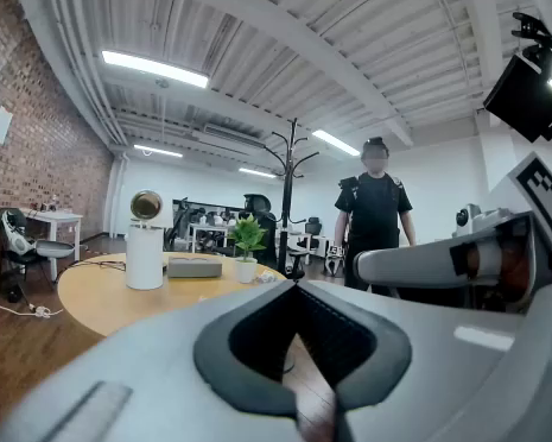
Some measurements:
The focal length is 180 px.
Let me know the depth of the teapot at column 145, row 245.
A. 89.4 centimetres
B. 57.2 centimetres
B. 57.2 centimetres
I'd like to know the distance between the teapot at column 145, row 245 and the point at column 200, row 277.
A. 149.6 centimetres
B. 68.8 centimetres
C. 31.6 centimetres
C. 31.6 centimetres
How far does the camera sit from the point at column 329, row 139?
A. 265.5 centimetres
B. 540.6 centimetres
A. 265.5 centimetres
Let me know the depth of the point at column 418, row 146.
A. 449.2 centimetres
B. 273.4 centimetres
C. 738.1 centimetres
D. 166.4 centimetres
B. 273.4 centimetres
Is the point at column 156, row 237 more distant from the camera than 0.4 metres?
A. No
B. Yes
B. Yes
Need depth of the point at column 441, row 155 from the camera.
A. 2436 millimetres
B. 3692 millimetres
A. 2436 millimetres
